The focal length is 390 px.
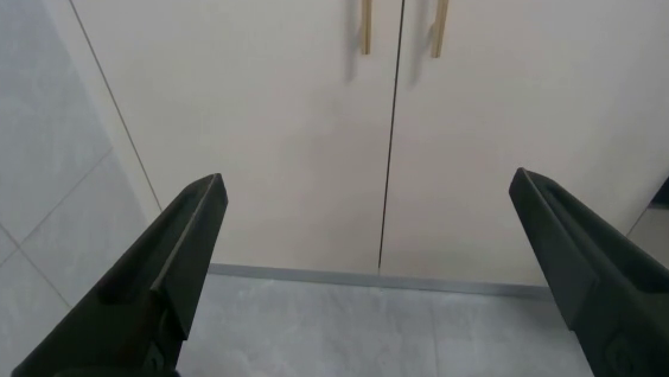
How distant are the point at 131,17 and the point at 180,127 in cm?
15.1

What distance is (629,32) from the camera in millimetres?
410

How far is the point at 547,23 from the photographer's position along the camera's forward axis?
0.414m

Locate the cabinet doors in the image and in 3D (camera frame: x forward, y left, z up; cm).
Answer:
[392, 125], at (52.4, -7.6, 8.5)

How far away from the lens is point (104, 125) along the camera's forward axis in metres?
0.575

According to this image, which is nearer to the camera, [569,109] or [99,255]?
[569,109]

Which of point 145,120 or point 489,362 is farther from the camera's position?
point 489,362

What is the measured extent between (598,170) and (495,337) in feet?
1.309

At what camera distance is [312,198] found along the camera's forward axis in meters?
0.625

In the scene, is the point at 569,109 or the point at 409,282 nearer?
the point at 569,109

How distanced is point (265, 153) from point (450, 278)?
41.4 cm

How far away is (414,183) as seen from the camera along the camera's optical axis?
22.93 inches

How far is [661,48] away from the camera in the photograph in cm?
41.7

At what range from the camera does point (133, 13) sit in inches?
18.12

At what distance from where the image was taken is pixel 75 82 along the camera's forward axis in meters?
0.521

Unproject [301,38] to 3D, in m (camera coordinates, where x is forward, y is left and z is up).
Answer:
(0.456, 0.039, 0.174)

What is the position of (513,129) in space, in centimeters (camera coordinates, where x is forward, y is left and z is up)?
(50.4, -23.2, 7.7)

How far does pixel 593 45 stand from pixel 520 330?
22.40 inches
